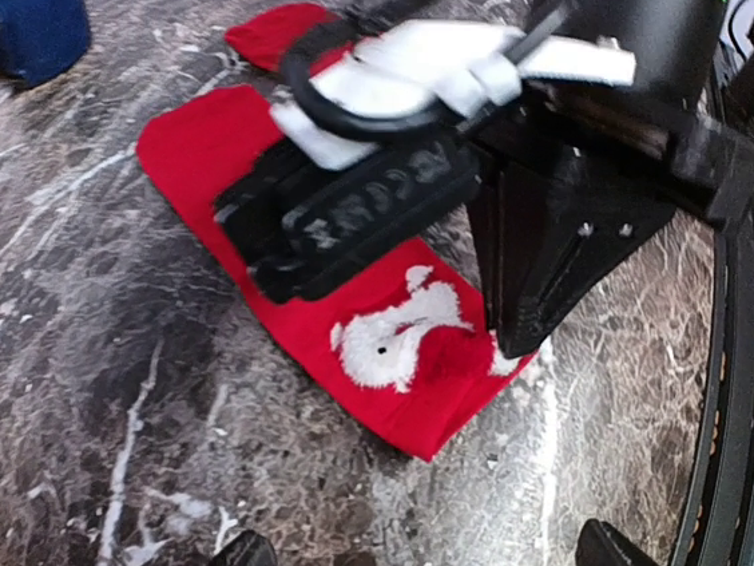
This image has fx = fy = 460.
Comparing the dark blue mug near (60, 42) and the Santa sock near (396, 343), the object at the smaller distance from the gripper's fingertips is the Santa sock.
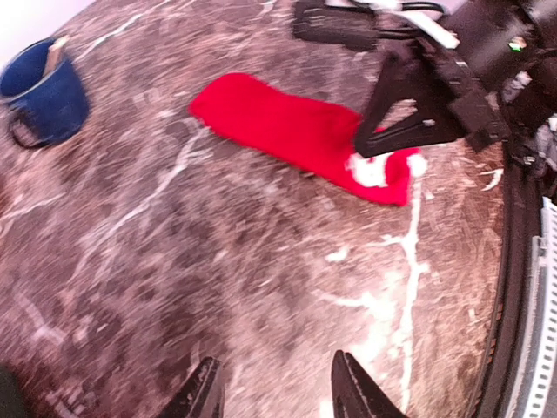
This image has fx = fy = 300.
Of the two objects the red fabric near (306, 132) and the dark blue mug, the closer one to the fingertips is the red fabric.
